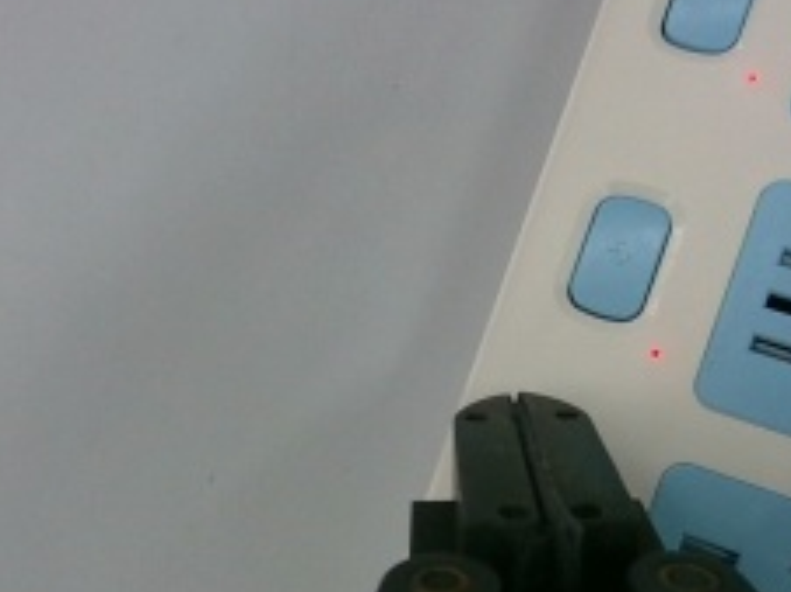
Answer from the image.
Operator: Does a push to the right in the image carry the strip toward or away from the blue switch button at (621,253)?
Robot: Away from
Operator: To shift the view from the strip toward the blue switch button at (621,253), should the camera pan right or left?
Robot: Left
